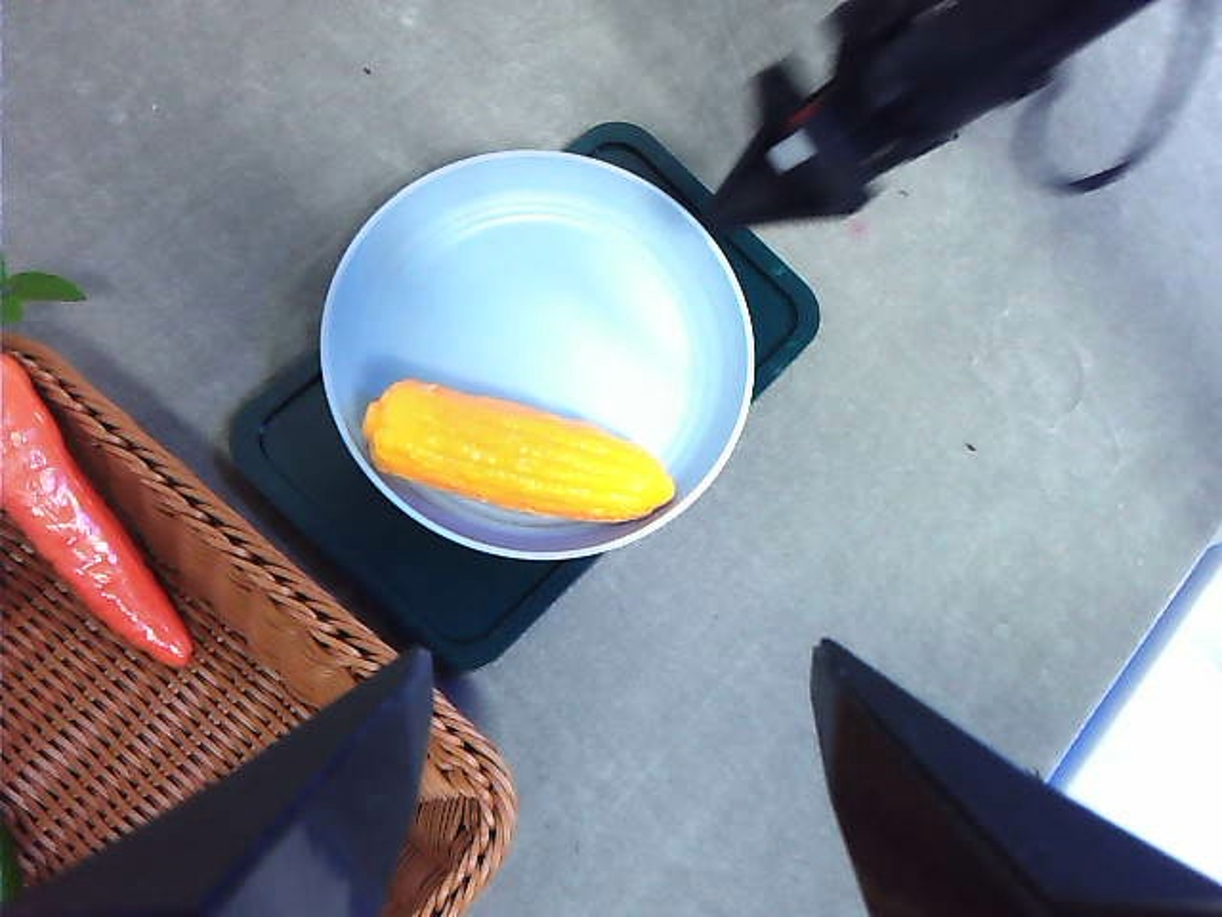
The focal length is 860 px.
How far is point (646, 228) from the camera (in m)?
0.45
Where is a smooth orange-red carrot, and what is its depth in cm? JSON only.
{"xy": [75, 535], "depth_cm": 33.7}
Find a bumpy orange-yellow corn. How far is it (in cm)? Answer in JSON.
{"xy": [518, 451], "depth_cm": 38.3}
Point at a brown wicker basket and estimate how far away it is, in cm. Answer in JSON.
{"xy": [134, 746], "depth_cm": 35.5}
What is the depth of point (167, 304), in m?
0.42
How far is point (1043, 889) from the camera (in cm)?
6.7
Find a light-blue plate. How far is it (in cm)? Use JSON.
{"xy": [554, 266], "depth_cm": 44.9}
